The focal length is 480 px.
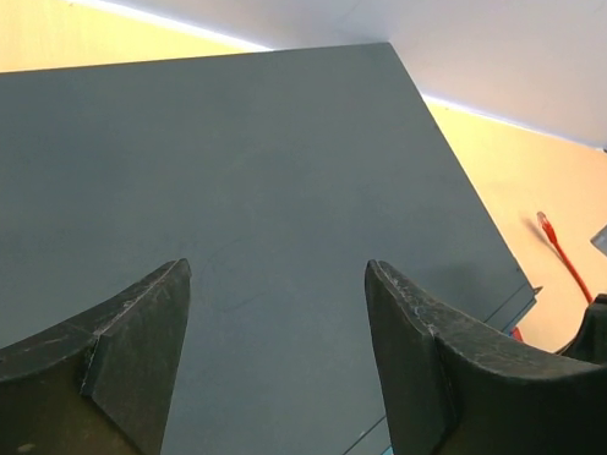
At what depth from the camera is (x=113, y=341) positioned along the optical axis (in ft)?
0.282

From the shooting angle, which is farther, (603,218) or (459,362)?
(603,218)

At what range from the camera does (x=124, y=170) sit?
0.846ft

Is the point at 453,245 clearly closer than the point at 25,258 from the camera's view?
No

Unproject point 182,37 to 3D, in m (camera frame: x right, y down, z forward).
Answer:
(-0.098, -0.154, 0.380)

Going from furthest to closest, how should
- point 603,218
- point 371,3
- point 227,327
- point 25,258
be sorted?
point 603,218
point 371,3
point 227,327
point 25,258

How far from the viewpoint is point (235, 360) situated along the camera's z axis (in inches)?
10.11

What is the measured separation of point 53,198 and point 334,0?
0.940 ft

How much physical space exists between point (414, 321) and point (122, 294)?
0.218ft

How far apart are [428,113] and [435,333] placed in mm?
406

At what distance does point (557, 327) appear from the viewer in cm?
52.4

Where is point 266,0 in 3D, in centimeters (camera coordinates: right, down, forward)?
(-3.1, -18.5, 38.4)

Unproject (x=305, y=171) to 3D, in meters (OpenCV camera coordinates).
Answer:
(0.001, -0.039, 0.336)

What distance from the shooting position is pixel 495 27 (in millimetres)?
469

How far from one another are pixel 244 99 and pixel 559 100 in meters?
0.494

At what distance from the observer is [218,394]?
0.245m

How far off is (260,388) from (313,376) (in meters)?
0.037

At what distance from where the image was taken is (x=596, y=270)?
0.625m

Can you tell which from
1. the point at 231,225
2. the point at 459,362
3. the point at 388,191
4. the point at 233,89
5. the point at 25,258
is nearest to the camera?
the point at 459,362

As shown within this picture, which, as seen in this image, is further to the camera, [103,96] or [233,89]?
[233,89]

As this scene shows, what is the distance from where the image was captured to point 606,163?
795 millimetres

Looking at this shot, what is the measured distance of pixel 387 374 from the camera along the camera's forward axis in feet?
0.372

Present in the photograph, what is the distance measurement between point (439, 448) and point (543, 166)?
0.667m
